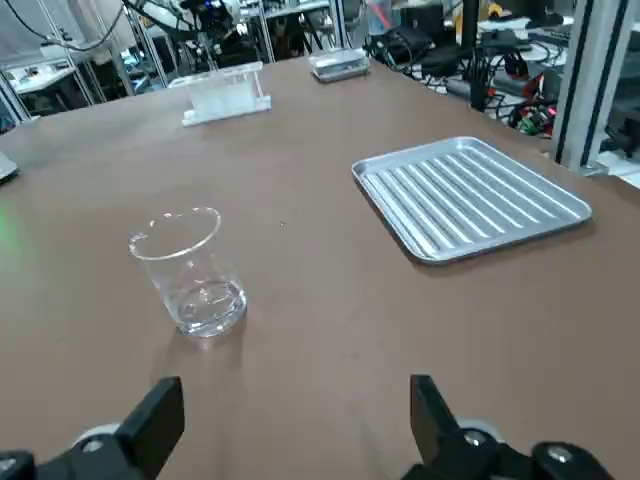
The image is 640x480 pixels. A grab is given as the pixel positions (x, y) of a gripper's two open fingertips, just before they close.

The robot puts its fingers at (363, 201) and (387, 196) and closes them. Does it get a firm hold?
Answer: Yes

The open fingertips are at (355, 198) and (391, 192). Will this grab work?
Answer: Yes

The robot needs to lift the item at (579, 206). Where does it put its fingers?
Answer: [[369, 212], [395, 207]]

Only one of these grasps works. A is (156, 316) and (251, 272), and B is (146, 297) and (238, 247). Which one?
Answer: B

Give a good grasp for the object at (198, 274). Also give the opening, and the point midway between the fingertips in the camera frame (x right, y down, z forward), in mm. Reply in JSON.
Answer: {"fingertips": [[147, 296], [240, 253]], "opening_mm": 84, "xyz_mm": [-108, 28, 333]}

